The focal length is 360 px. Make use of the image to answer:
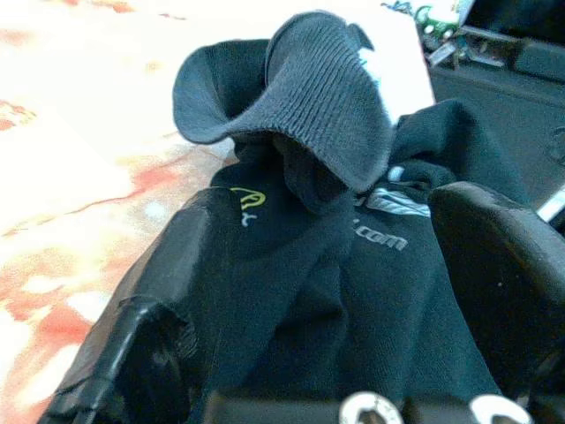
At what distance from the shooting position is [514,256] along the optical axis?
6.6 cm

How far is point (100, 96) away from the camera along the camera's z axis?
22.6cm

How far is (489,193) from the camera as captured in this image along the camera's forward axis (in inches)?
3.17

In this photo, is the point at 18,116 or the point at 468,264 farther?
the point at 18,116

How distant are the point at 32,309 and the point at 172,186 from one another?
81mm

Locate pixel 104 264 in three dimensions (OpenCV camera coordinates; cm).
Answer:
(-7.5, 2.4, 14.7)

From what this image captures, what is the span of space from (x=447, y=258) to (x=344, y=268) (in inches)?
2.09

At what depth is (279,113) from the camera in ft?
0.370

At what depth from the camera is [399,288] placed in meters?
0.128

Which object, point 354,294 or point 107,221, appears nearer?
point 354,294

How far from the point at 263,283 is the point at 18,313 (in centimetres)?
9.1

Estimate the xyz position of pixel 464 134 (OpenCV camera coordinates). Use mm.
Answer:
(92, -37, 185)

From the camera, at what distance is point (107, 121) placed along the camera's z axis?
210mm

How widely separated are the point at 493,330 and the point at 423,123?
13.6cm

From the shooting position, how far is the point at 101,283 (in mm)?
142

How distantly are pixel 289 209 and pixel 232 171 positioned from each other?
33mm

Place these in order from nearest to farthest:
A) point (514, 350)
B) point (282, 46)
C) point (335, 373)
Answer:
point (514, 350) → point (335, 373) → point (282, 46)

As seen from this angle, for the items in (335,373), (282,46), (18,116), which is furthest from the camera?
(18,116)

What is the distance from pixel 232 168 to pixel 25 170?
0.342 feet

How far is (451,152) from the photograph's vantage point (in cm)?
18.8

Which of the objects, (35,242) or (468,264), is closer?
(468,264)

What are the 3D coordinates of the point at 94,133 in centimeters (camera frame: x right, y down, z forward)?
(-10.7, -4.0, 20.1)

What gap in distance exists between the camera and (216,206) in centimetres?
7.8
